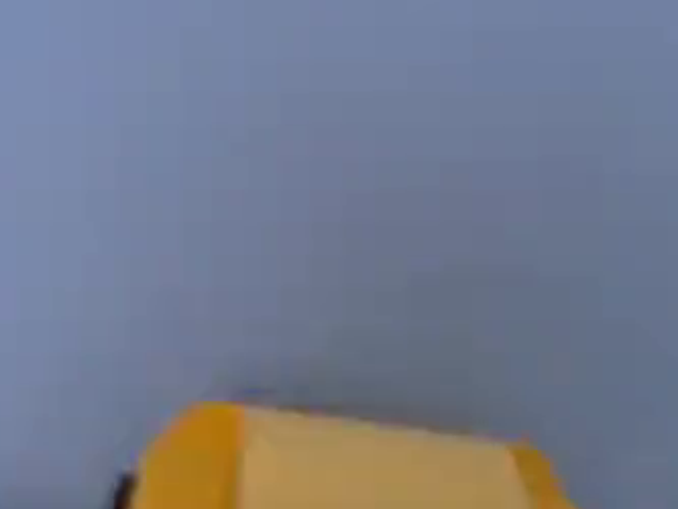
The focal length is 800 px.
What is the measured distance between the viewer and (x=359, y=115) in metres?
0.139

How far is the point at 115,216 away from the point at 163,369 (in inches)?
1.04

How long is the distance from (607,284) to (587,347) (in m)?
0.011

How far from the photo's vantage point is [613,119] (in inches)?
5.71

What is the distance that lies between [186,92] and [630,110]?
7.7 cm

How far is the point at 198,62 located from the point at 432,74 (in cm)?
4.0

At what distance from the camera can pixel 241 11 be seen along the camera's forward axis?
0.457ft

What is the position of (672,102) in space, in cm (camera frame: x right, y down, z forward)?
(5.7, -2.6, 14.7)

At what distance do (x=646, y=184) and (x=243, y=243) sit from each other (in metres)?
0.069

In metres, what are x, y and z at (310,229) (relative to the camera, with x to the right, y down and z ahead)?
(-0.005, -0.004, 0.133)

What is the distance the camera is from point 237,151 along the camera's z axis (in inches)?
5.29

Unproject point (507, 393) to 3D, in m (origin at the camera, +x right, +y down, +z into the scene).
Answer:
(0.027, 0.023, 0.133)

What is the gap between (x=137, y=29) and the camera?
13.6 centimetres

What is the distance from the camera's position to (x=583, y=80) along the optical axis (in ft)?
0.477

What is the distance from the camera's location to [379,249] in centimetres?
13.4

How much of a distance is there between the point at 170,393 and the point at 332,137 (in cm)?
5.1

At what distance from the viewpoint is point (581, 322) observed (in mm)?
137

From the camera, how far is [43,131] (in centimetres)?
13.0
